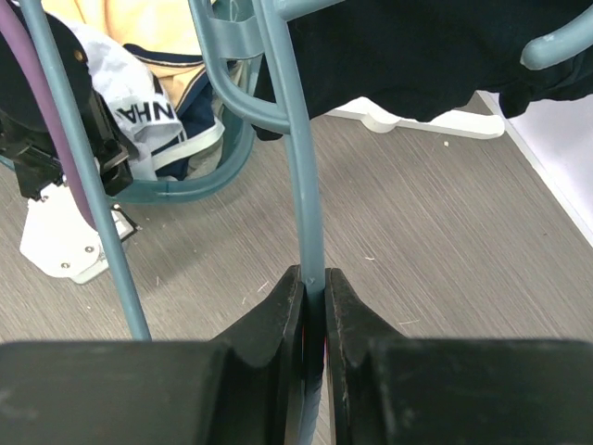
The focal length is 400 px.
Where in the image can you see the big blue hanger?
(301, 185)

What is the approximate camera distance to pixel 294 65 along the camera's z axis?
10.9 cm

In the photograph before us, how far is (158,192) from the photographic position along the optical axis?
38.4 centimetres

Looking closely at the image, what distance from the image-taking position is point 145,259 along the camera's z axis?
444mm

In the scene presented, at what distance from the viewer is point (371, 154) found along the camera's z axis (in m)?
0.533

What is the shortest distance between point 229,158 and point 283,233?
12.1 cm

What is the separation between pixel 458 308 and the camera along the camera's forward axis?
0.506 m

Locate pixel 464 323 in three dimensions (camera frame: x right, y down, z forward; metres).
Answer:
(0.218, 0.130, 0.503)

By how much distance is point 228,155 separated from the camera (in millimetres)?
437

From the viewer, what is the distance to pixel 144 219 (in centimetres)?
45.4

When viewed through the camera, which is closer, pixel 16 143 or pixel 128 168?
pixel 16 143

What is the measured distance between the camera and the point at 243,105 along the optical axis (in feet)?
0.379

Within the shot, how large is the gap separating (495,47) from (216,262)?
0.347 metres

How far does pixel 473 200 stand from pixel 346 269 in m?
0.217

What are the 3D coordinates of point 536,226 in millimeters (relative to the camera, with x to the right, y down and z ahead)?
(351, 6, 562)

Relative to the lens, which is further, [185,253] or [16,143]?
[185,253]

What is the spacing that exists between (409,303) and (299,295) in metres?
0.414

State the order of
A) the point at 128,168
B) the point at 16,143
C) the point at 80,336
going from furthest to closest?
the point at 80,336 > the point at 128,168 > the point at 16,143
